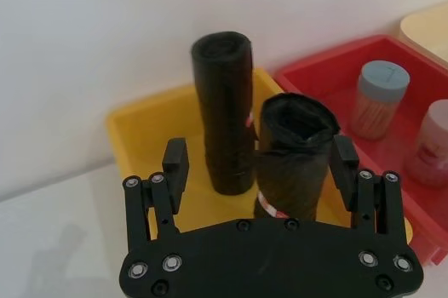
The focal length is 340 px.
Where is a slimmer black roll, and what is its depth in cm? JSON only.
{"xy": [221, 55], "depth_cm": 25.3}
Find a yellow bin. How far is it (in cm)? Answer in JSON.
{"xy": [142, 126], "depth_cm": 35.7}
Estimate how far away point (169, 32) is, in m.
0.311
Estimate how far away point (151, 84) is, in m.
0.343
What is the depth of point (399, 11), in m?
0.464
